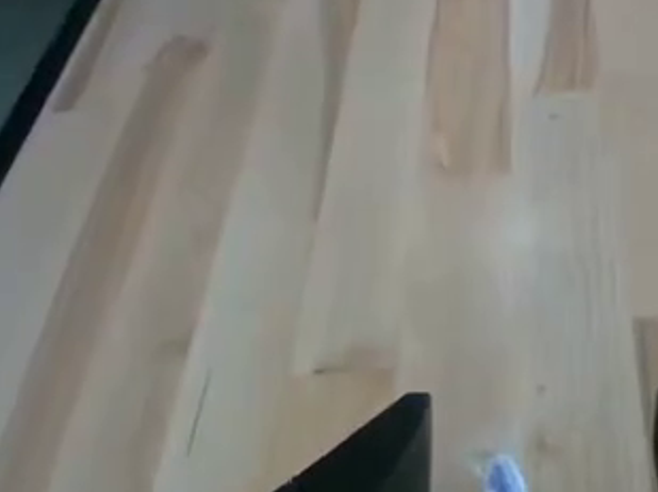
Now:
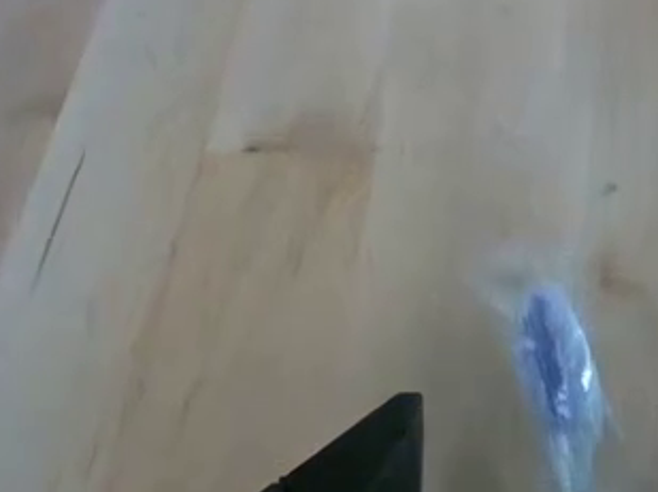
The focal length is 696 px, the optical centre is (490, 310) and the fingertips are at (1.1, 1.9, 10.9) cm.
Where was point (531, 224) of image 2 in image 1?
[493, 415]
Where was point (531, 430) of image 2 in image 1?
out of view
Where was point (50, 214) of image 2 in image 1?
[191, 417]
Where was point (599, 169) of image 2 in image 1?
[534, 376]
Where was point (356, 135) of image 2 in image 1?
[386, 359]
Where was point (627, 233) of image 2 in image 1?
[551, 417]
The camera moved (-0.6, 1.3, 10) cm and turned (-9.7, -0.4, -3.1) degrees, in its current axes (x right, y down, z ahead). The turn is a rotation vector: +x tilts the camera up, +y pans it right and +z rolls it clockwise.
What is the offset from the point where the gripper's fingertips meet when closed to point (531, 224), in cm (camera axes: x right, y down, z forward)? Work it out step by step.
Match in image 1: (493, 415)
Lens distortion: small
Corrected for the turn = (493, 415) rotated by (9.7, 0.4, 3.1) degrees = (495, 297)
Disparity in y = 297 - 224 = 73 px
Pixels from centre = 297 - 310 = -13 px
Depth = (focal length · move down - pixels from centre · move ahead) / disparity = (696 · 1.3 - (-13) · 10) / 73 = (904.8 - (-130)) / 73 = 1034.8 / 73 = 14.2 cm
Right of the camera = (x - centre x) · depth / focal length = (531 - 490) · 14.2 / 696 = 0.8 cm
Down from the camera = (y - centre y) · depth / focal length = (224 - 310) · 14.2 / 696 = -1.8 cm
Offset = (right, down, depth) - fingertips = (0.8, -1.8, 14.2) - (1.1, 1.9, 10.9) = (-0.3, -3.7, 3.3) cm
Between the fingers? no
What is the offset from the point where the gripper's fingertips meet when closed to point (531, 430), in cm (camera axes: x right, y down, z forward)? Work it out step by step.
Match in image 1: out of view, so can't triangulate
Depth ≈ 13.0 cm
Right of the camera = (x - centre x) · depth / focal length = (531 - 490) · 13.0 / 696 = 0.8 cm
Down from the camera = (y - centre y) · depth / focal length = (430 - 310) · 13.0 / 696 = 2.2 cm
Offset = (right, down, depth) - fingertips = (0.8, 2.2, 13.0) - (1.1, 1.9, 10.9) = (-0.3, 0.3, 2.1) cm
Between the fingers? no
